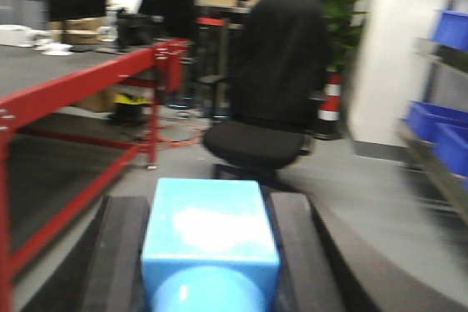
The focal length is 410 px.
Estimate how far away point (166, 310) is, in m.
0.080
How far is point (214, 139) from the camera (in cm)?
202.0
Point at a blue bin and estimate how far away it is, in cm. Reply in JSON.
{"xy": [454, 32], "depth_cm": 199.4}
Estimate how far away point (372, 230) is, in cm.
205.9
